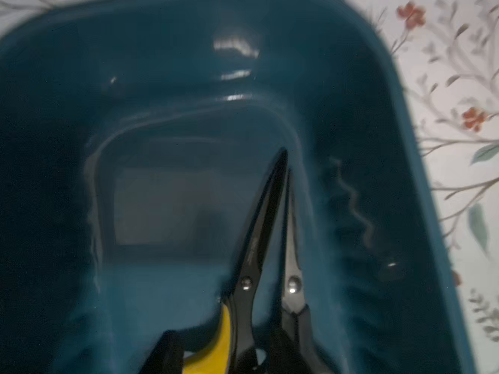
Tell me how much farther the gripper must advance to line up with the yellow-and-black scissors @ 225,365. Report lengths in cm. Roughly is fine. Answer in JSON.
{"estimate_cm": 2}

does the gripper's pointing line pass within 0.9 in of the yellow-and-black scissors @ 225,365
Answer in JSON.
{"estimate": false}

